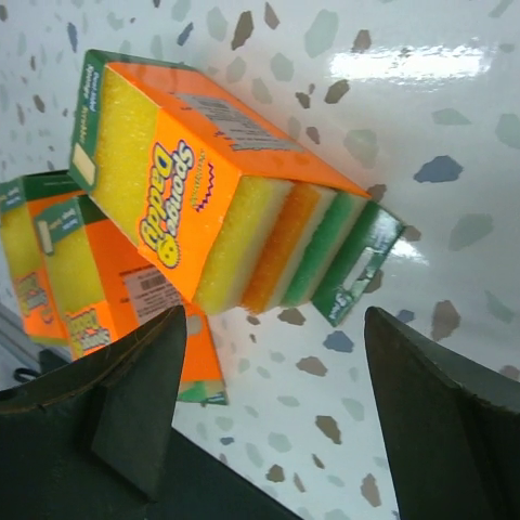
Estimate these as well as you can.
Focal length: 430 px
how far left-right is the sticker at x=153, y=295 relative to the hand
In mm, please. 75mm left to line up with the sticker at x=153, y=295.
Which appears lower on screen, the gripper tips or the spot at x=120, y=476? The spot at x=120, y=476 is lower in the 2D image.
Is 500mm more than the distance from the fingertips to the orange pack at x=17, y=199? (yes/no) yes
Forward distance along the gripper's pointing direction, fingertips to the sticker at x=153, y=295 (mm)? 70mm.
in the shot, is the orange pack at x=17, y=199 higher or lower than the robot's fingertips The orange pack at x=17, y=199 is higher in the shot.
